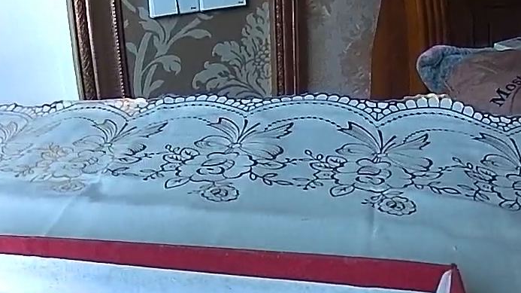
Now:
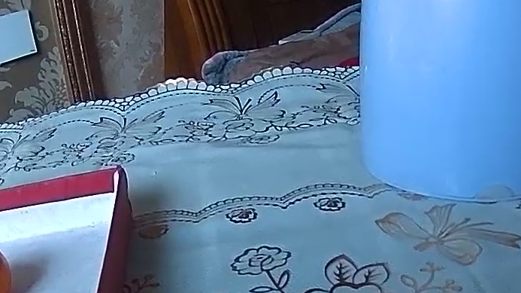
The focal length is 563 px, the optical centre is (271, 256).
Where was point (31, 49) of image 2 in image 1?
[240, 0]
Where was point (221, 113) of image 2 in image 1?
[499, 159]
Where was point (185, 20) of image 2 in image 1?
[406, 2]
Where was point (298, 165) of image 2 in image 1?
out of view
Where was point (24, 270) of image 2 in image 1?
out of view
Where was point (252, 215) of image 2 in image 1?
out of view
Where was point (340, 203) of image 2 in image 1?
out of view
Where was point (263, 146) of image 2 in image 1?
out of view
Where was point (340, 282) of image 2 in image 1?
out of view
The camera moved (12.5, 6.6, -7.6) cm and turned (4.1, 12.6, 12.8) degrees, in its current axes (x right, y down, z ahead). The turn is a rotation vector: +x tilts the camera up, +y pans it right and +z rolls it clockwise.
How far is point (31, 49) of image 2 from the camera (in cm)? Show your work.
Match in image 1: (240, 0)
Lens distortion: too large to triangulate
Estimated depth ≈ 97.7 cm
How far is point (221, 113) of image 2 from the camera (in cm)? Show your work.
Match in image 1: (499, 159)
Lens distortion: too large to triangulate
Estimated depth ≈ 56.4 cm
